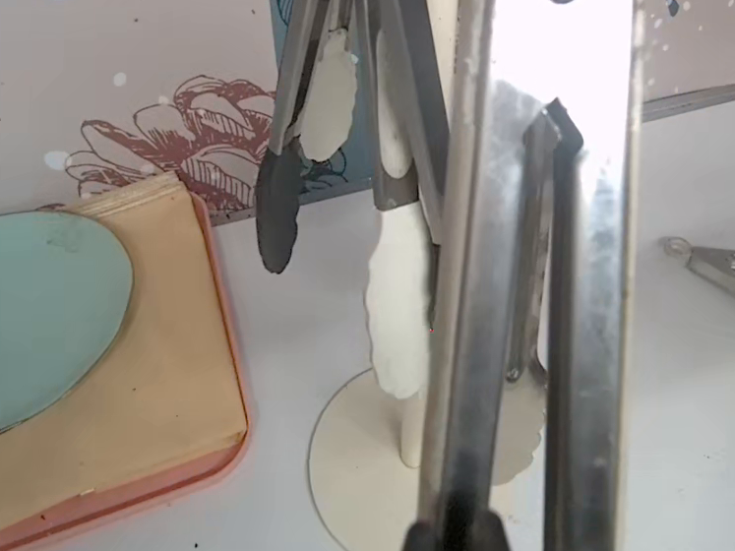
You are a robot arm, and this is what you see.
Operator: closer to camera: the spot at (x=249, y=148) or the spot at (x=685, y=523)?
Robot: The spot at (x=685, y=523)
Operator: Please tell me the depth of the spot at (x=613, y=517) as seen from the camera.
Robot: 9.3 cm
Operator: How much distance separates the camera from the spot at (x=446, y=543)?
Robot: 9.3 cm
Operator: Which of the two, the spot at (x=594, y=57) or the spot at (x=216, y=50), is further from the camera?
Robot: The spot at (x=216, y=50)
